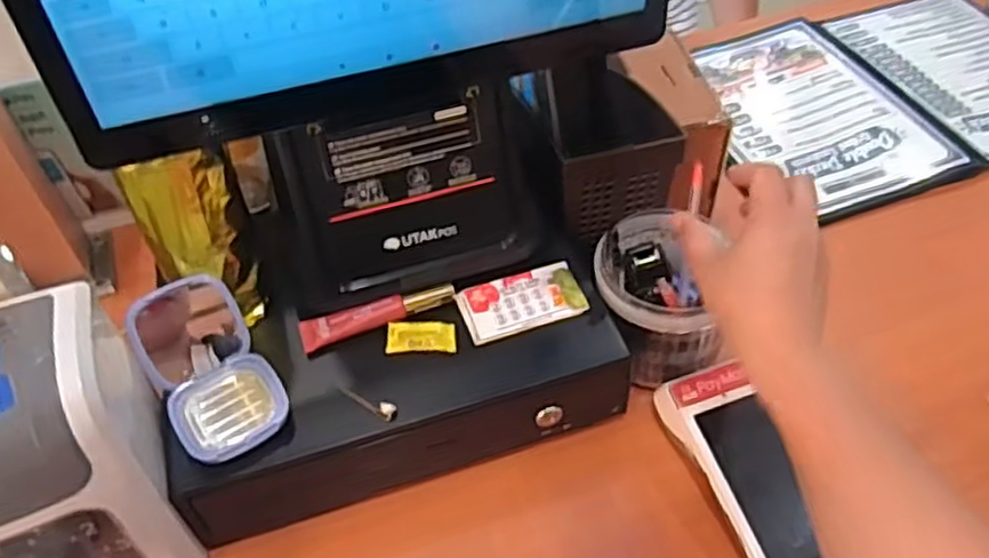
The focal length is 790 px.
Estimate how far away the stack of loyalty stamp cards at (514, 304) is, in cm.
61.0
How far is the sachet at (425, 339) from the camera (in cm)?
58.9
